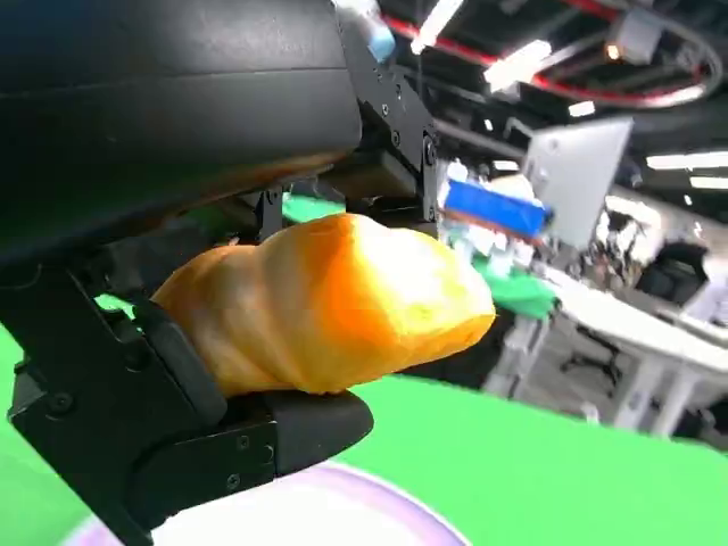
depth to the surface at (x=419, y=524): 9.6 inches
the surface at (x=281, y=528) camera depth: 9.0 inches
estimated depth of the surface at (x=692, y=281): 106.1 inches
more distant of the surface at (x=560, y=430) / the surface at (x=300, y=490): the surface at (x=560, y=430)
the surface at (x=424, y=60) range from camera: 187.5 inches
